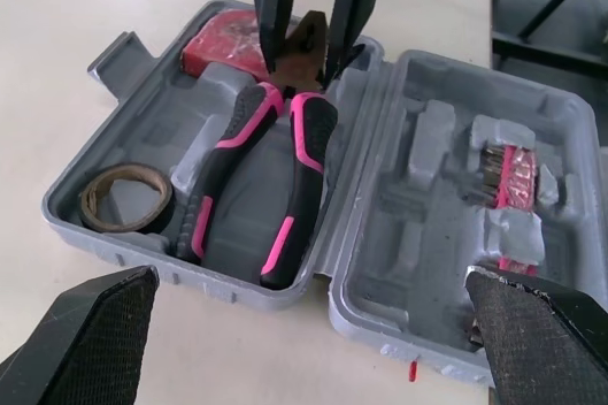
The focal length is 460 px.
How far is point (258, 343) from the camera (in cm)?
18.8
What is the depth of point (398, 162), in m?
0.24
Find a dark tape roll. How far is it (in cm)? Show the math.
Location: (153, 222)
Edges: (79, 198), (172, 198)
Size in the image = 172 - 79 = 93 px
True size ~ 4.2 cm
Distance = focal length * true size / size in the image = 460 * 4.2 / 93 = 20.8 cm
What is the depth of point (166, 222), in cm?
20.9
